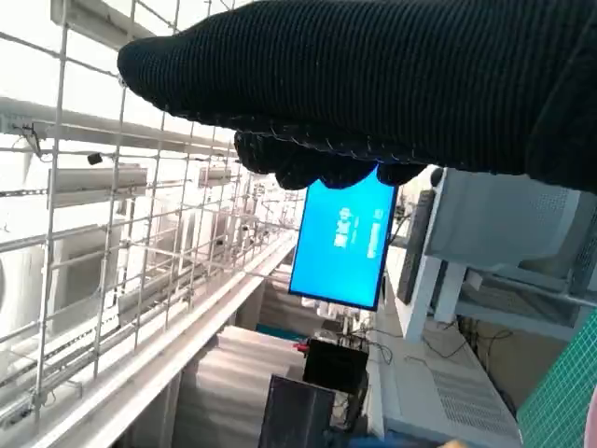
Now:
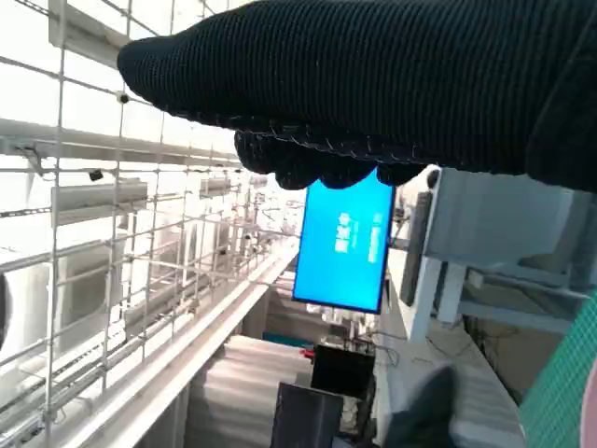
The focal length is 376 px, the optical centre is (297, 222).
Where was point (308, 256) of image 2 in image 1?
[306, 249]
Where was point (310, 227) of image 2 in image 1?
[309, 220]
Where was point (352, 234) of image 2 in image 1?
[351, 229]
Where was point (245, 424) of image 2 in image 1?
[235, 414]
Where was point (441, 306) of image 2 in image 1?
[438, 306]
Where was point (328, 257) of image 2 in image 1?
[327, 251]
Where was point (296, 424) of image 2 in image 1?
[286, 416]
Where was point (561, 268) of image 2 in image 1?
[561, 272]
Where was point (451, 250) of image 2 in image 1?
[452, 250]
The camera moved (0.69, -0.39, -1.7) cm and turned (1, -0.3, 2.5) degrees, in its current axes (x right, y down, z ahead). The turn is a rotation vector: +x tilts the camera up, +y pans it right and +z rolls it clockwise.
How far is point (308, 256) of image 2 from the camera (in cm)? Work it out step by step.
In image 1: (306, 249)
Lens distortion: small
Corrected for the turn = (306, 249) rotated by (-1, 0.3, -2.5) degrees = (309, 255)
Parallax in x = 309 - 308 = 1 px, too small to triangulate
Depth by eye ≈ 146.8 cm
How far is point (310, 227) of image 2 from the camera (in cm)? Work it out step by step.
In image 1: (309, 220)
Lens distortion: small
Corrected for the turn = (309, 220) rotated by (-1, 0.3, -2.5) degrees = (311, 226)
Parallax in x = 311 - 310 = 1 px, too small to triangulate
Depth by eye ≈ 148.1 cm
